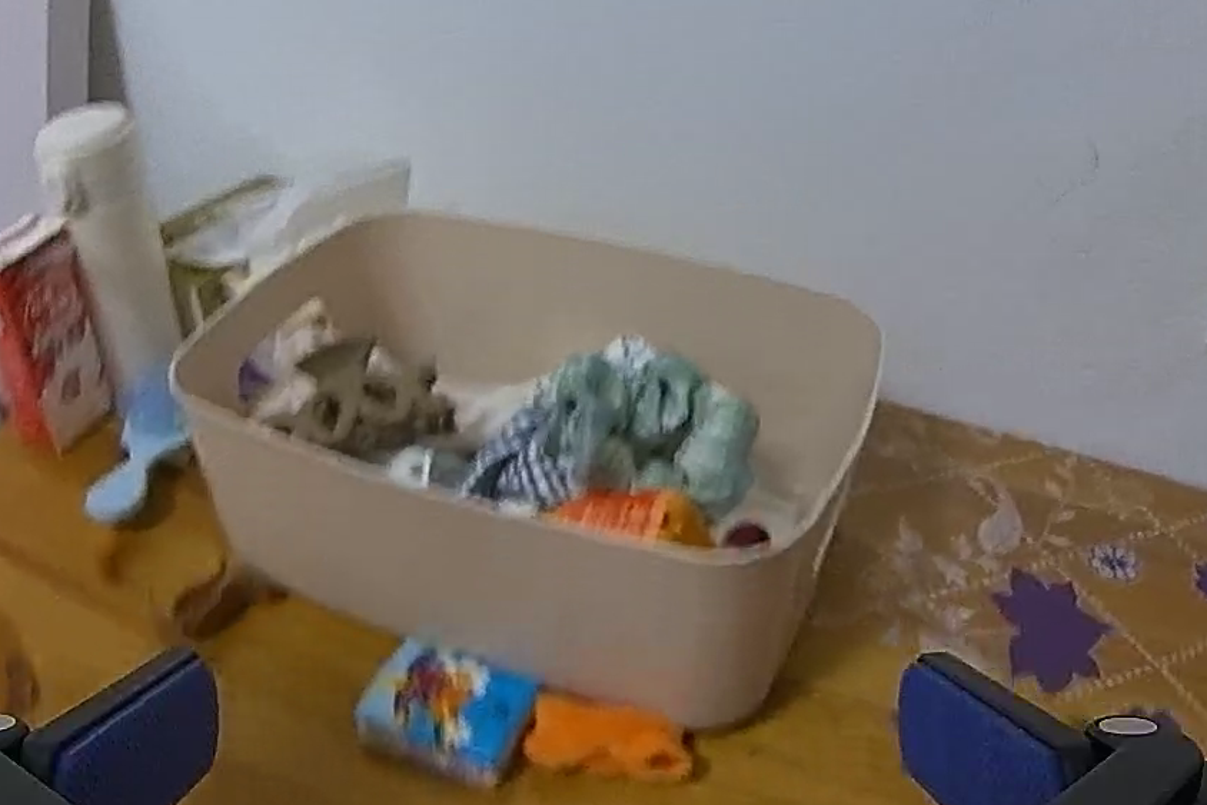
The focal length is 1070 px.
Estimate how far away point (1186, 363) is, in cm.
53.5
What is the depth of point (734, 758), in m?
0.433
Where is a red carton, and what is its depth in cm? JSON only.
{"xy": [26, 279], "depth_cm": 54.7}
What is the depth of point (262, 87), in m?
0.723
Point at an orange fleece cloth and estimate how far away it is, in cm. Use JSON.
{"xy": [575, 737], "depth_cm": 41.6}
